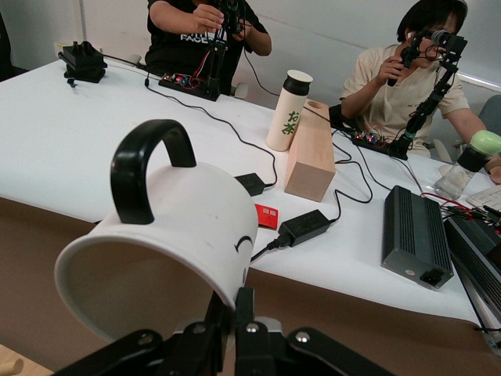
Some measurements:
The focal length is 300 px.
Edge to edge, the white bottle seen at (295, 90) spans 6.4 centimetres.
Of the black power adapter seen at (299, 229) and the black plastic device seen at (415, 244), the black power adapter is less tall.
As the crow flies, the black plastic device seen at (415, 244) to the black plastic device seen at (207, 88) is 76.2 centimetres.
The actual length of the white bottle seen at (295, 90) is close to 21.4 centimetres.
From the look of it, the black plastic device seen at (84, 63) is 85.3 centimetres from the camera.
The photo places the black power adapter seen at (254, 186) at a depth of 67.4 centimetres.
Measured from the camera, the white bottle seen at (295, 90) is 75.6 centimetres away.
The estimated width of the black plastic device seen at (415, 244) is 12.8 centimetres.
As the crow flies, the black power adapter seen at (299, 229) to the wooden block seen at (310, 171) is 15.1 centimetres.
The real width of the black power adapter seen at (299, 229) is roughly 4.9 centimetres.
